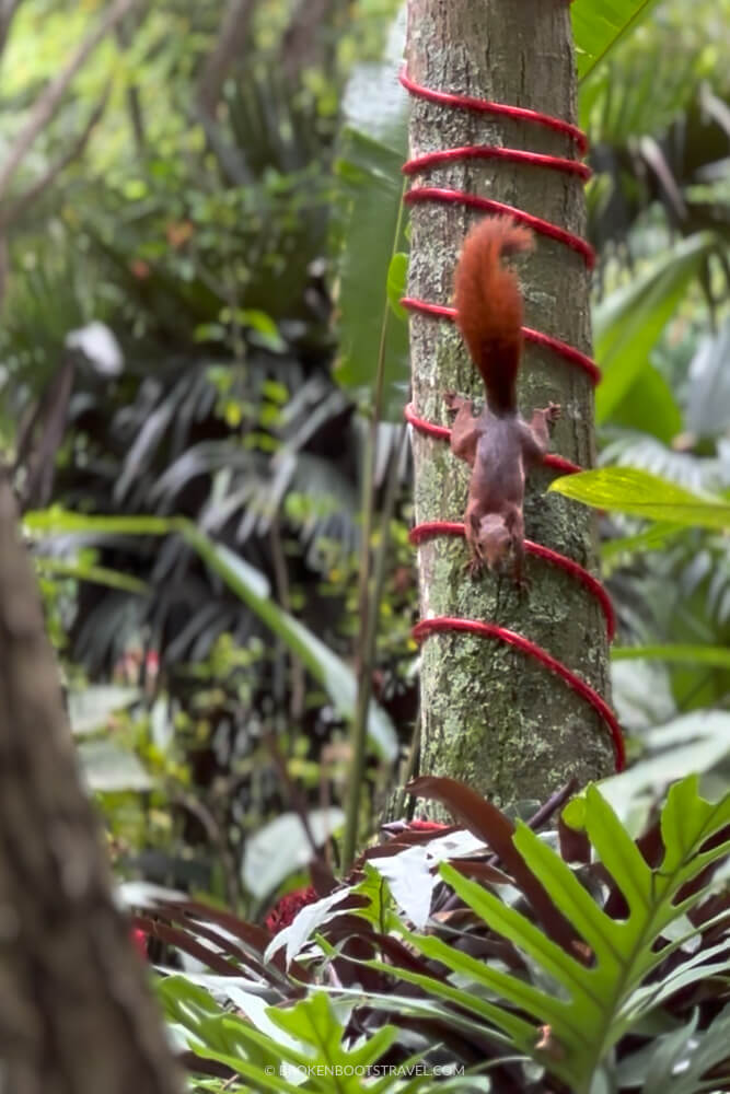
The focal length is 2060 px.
The real width of the thin stem at pixel (365, 602) is roughly 2 cm.
The longest measurement of the red squirrel at pixel (500, 414) is around 35 cm.
Along the camera's viewing axis, the red squirrel at pixel (500, 414) is 206 cm out.
